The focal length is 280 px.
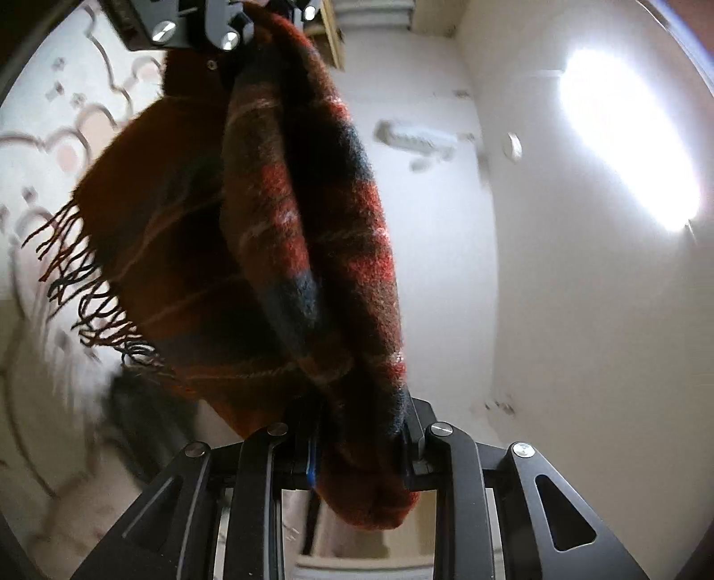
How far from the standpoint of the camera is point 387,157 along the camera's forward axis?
1121 mm

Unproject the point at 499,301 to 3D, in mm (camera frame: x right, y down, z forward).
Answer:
(676, -23, 1210)

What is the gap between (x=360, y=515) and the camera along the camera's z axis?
8.4 centimetres

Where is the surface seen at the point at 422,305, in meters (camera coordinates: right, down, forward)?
(0.294, -0.003, 1.260)

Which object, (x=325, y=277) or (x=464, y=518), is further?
(x=325, y=277)

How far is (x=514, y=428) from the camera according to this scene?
3.477ft

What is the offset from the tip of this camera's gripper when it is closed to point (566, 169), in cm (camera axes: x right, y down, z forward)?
(61.7, -44.5, 44.2)

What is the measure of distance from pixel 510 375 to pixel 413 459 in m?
1.303

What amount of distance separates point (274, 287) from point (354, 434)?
0.052m

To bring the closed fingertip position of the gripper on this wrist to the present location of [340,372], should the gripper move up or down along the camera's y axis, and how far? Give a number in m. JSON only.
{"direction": "up", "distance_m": 0.019}

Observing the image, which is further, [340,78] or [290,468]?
[340,78]

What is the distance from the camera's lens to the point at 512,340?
1111 mm

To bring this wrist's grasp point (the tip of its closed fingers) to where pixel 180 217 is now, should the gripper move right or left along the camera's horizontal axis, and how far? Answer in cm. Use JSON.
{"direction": "left", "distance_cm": 6.7}

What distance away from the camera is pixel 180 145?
0.244ft

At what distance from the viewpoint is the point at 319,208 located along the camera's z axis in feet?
0.203

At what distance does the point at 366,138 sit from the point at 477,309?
3.189ft

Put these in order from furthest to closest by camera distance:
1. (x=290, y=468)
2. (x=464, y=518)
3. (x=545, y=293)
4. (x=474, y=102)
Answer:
(x=474, y=102) → (x=545, y=293) → (x=290, y=468) → (x=464, y=518)

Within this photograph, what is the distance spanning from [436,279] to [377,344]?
122.3cm

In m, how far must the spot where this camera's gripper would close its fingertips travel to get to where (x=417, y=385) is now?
1.306

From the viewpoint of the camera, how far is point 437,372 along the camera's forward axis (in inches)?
52.31

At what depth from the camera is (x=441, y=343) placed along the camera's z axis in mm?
1296

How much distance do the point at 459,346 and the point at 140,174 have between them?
4.509 ft

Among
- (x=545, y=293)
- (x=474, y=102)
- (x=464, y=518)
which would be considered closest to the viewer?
(x=464, y=518)

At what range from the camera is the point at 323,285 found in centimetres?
6.7

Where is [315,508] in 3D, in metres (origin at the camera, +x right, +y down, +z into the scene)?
(-0.194, 0.893, 0.967)
